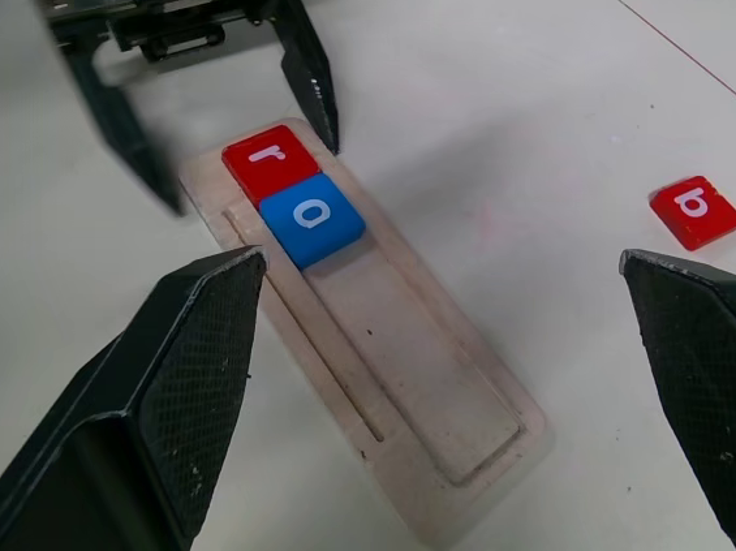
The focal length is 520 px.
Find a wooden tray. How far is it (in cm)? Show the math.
Location: (421, 395)
Edges: (299, 361), (430, 273)
Span in the image = √((430 - 299)² + (361 - 273)²) = 158 px
Actual span ≈ 6.2 cm
Depth = focal length · actual span / span in the image = 520 · 6.2 / 158 = 20.4 cm
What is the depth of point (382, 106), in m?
0.253
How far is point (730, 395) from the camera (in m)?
0.069
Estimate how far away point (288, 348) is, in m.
0.194
